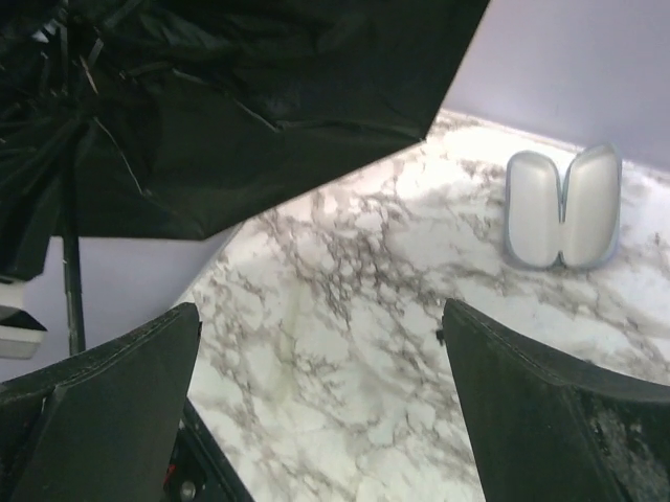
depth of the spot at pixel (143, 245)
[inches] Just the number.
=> 32.3
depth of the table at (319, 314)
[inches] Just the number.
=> 27.5
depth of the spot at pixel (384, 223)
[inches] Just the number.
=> 28.4
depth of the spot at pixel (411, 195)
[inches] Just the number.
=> 28.4
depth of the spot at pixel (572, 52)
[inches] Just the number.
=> 19.6
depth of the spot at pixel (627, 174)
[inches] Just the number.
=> 22.4
